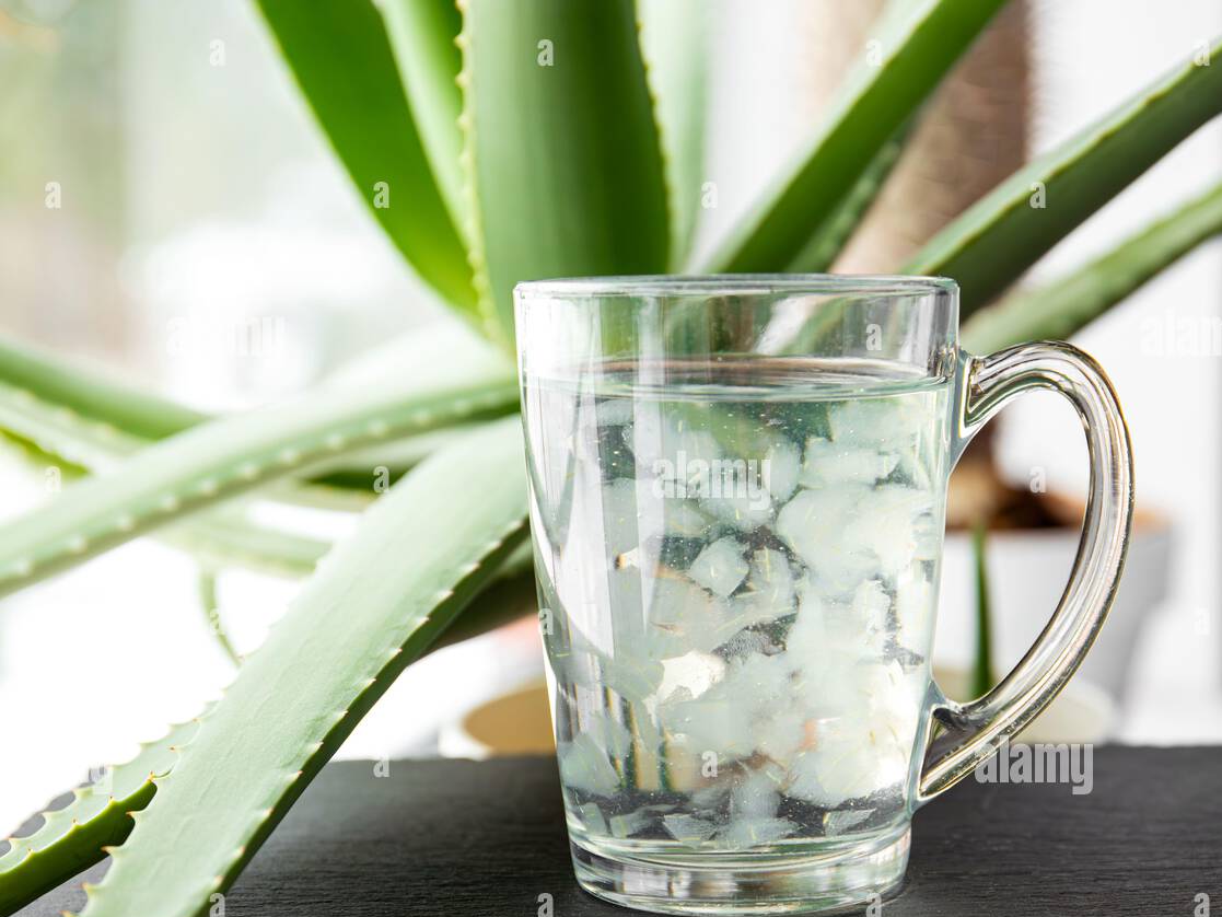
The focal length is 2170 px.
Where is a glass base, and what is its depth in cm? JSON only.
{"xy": [744, 877], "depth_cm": 38.3}
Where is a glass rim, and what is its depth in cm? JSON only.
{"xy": [740, 286], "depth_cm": 36.9}
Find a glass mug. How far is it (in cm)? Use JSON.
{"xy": [771, 577], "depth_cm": 37.0}
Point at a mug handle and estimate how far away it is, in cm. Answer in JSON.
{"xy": [1085, 573], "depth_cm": 39.8}
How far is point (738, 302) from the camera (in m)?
0.368
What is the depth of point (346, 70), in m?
0.532
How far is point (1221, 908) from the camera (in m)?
0.398
